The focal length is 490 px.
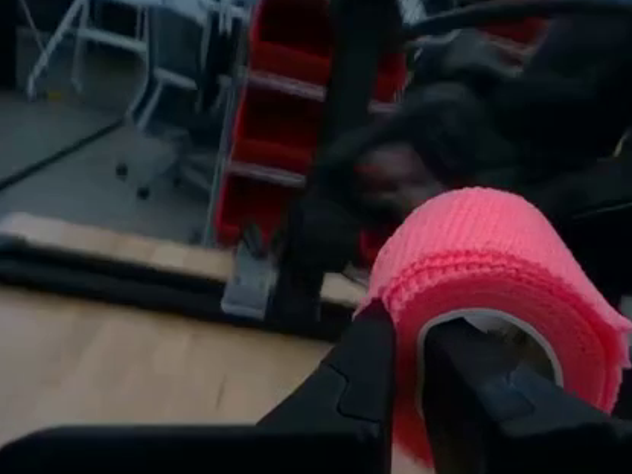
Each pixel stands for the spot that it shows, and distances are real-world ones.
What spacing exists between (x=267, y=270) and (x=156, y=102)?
8.054 ft

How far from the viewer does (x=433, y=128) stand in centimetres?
16.9

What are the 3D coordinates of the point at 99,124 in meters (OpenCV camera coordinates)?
(-1.664, -0.873, 3.945)

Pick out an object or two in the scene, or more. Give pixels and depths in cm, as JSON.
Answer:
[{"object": "bandage", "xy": [498, 299], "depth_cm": 8.8}]

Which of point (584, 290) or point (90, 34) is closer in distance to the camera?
point (584, 290)

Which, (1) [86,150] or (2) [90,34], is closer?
(1) [86,150]

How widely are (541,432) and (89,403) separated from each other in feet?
1.469

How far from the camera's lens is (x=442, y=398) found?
79mm

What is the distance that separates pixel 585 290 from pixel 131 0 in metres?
4.877

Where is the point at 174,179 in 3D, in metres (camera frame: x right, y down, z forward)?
(-0.879, -0.363, 3.168)

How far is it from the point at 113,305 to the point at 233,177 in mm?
1379

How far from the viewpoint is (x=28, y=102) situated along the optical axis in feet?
13.234

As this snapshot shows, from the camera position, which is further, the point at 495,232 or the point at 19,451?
the point at 495,232

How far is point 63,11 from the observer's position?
4263 mm

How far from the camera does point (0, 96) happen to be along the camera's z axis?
3.974m

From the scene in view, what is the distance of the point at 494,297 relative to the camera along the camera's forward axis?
88 mm

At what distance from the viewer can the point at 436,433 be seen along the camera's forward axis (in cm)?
8.3

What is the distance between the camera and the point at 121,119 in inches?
164.25
